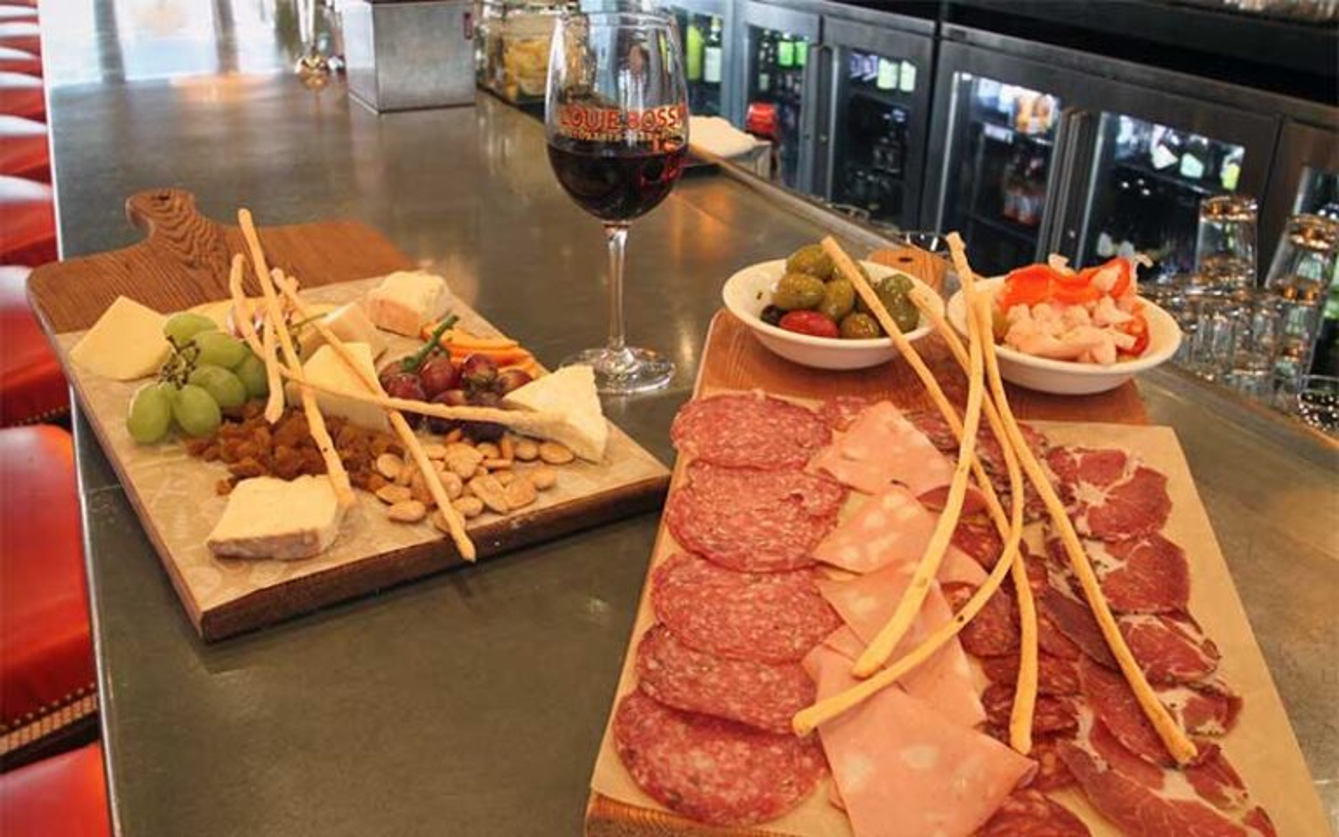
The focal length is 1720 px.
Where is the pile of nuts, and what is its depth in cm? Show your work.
Position in the image: (469, 476)
Edges: (370, 490), (574, 457)
Span in the image = √((574 - 370)² + (490 - 457)²) = 207 px
Physical span ≈ 10.5 cm
Distance from the camera = focal length · physical span / span in the image = 1720 · 10.5 / 207 = 87.2 cm
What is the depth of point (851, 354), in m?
1.000
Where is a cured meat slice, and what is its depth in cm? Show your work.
Position in the image: (713, 762)
Edges: (614, 736), (811, 790)
Span in the image = √((811 - 614)² + (790 - 736)²) = 204 px
Physical span ≈ 8.3 cm
Distance from the camera = focal length · physical span / span in the image = 1720 · 8.3 / 204 = 70.0 cm
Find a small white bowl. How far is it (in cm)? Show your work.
Position in the image: (1071, 368)
Edges: (958, 332), (1175, 353)
Span in the image = √((1175 - 958)² + (353 - 332)²) = 218 px
Physical span ≈ 12.6 cm
Distance from the camera = focal length · physical span / span in the image = 1720 · 12.6 / 218 = 99.4 cm
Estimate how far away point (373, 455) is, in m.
0.881
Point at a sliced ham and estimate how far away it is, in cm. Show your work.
Position in the image: (935, 612)
Edges: (853, 579), (984, 719)
Span in the image = √((984 - 853)² + (719 - 579)²) = 192 px
Physical span ≈ 8.4 cm
Distance from the camera = focal length · physical span / span in the image = 1720 · 8.4 / 192 = 75.2 cm
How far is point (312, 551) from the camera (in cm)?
81.3
